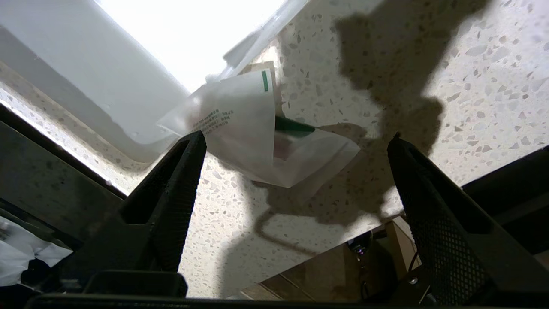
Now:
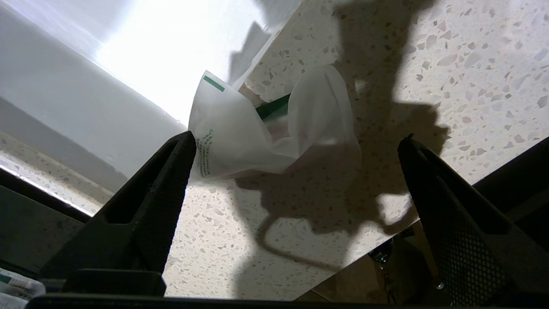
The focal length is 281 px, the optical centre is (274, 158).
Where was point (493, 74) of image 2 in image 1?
[516, 72]
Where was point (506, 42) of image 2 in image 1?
[536, 41]
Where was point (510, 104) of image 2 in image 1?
[525, 105]
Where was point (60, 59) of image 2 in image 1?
out of view
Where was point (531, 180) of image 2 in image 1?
[513, 193]
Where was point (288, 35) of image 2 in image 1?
out of view
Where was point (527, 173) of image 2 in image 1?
[510, 186]
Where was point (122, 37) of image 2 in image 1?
out of view
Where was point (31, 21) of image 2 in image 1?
out of view
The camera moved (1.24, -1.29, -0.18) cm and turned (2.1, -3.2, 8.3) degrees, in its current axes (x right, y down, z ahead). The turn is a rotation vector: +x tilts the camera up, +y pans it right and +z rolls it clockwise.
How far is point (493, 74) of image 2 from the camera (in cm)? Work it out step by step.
In image 1: (516, 72)
Lens distortion: small
Without the rotation = (516, 72) rotated by (-2.1, 3.2, -8.3) degrees = (526, 43)
Shift in x = 526 − 493 = 33 px
Pixels from centre = 526 − 274 = 252 px
Depth = (focal length × move right − pixels from centre × move ahead) ÷ shift = (281 × 1.24 − 252 × (-0.18)) ÷ 33 = (348.44 − (-45.36)) ÷ 33 = 393.8 ÷ 33 = 11.9 cm
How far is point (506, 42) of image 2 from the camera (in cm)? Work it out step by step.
In image 1: (536, 41)
Lens distortion: small
Without the rotation = (536, 41) rotated by (-2.1, 3.2, -8.3) degrees = (542, 8)
Shift in x = 542 − 506 = 36 px
Pixels from centre = 542 − 274 = 268 px
Depth = (focal length × move right − pixels from centre × move ahead) ÷ shift = (281 × 1.24 − 268 × (-0.18)) ÷ 36 = (348.44 − (-48.24)) ÷ 36 = 396.68 ÷ 36 = 11.0 cm
